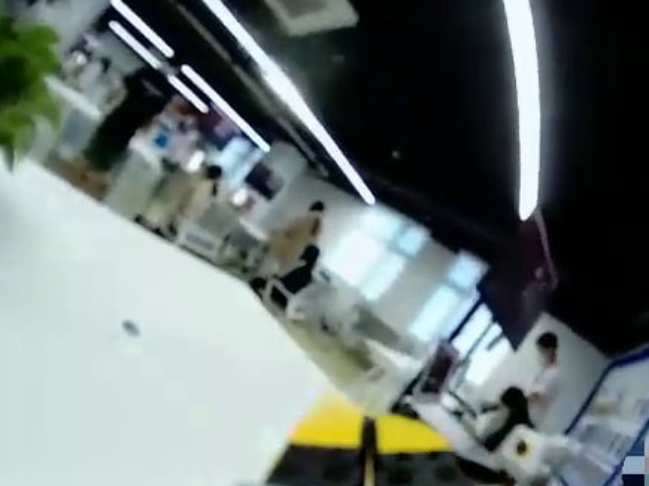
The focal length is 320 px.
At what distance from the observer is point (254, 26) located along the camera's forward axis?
3150mm

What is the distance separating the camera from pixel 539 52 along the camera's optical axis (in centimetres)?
110.5

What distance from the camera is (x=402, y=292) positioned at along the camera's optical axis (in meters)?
4.60

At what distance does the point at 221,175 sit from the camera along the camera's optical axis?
2.71 m

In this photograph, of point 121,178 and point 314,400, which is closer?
point 314,400

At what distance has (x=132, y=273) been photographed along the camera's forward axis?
0.64m

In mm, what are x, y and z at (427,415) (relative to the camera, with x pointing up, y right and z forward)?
(-551, 316, 849)

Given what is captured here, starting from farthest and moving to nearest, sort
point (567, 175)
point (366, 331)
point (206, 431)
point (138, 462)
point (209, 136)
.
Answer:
1. point (366, 331)
2. point (209, 136)
3. point (567, 175)
4. point (206, 431)
5. point (138, 462)

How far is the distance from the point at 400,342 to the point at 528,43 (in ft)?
13.05

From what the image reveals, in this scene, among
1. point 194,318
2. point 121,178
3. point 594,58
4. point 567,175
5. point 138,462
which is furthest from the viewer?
point 121,178

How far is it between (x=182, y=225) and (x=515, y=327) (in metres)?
2.46

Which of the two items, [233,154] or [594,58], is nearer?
[594,58]

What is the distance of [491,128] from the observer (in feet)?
7.99

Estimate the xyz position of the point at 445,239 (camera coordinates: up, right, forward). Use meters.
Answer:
(0.074, 1.925, 4.745)

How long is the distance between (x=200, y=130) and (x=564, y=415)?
5.48 m

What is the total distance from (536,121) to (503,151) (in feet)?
3.81

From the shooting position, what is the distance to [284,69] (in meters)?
3.71

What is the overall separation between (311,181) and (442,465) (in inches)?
253.61

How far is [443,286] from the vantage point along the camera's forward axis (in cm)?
438.1

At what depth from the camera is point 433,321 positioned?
418.8 cm

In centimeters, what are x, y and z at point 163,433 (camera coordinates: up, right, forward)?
(-24.1, -22.5, 31.8)

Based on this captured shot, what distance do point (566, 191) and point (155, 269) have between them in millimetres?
2981
